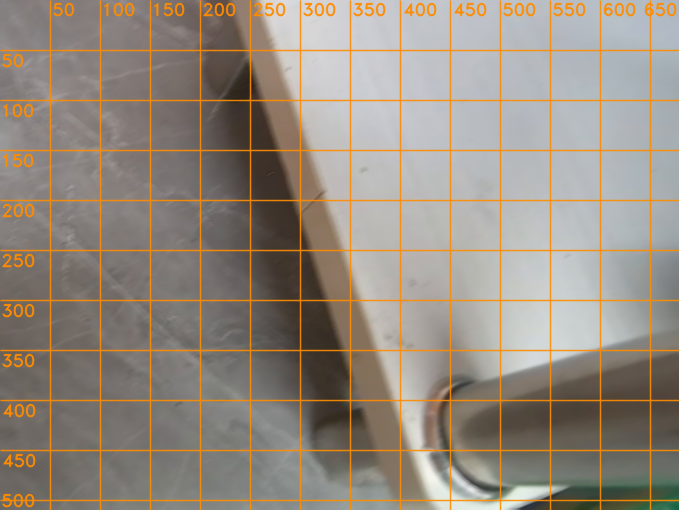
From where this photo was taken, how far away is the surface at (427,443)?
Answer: 15.5 cm
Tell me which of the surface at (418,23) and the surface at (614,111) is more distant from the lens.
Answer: the surface at (614,111)
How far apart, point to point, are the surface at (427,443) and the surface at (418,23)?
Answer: 14.1 cm
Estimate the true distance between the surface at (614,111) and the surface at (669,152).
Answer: 2.7 cm
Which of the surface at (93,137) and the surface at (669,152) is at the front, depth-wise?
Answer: the surface at (93,137)
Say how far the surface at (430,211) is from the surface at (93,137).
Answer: 13.0 cm
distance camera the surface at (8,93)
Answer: 19.0 cm
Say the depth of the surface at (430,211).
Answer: 18.7 cm
